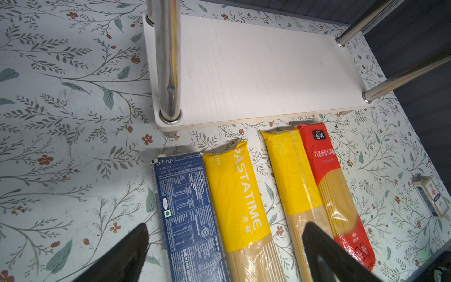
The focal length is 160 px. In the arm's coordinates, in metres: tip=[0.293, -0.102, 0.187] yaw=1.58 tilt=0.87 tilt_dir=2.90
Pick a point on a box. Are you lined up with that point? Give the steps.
Box: at (193, 242)
Spot straight below the gripper: (195, 218)
Gap right in the image ≈ 0.000 m
Gap up in the image ≈ -0.027 m
Image right, in the arm's axes = (cos(yaw), sin(yaw)) = (cos(1.58), sin(1.58)) = (-0.009, 1.000)
Image up, in the arm's axes = (-sin(yaw), cos(yaw)) = (-1.000, -0.009)
Move = gap right × image right + gap up × image up = 0.000 × (-0.009, 1.000) + (-0.027) × (-1.000, -0.009) = (0.027, 0.000) m
Goal = tip + move = (0.293, -0.102) + (0.027, 0.000) = (0.320, -0.102) m
Distance to move = √(0.027² + 0.000²) = 0.027 m
Lined up (within 0.02 m)? 0.027 ≥ 0.02, so no
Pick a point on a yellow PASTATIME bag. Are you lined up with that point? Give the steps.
Yellow PASTATIME bag: at (231, 176)
Spot straight below the gripper: (195, 218)
Gap right in the image ≈ 0.057 m
Gap up in the image ≈ 0.057 m
Image right, in the arm's axes = (cos(yaw), sin(yaw)) = (cos(1.58), sin(1.58)) = (-0.009, 1.000)
Image up, in the arm's axes = (-sin(yaw), cos(yaw)) = (-1.000, -0.009)
Move = gap right × image right + gap up × image up = 0.057 × (-0.009, 1.000) + 0.057 × (-1.000, -0.009) = (-0.058, 0.056) m
Goal = tip + move = (0.293, -0.102) + (-0.058, 0.056) = (0.235, -0.046) m
Distance to move = √((-0.058)² + 0.056²) = 0.081 m
Lined up (within 0.02 m)? 0.081 ≥ 0.02, so no
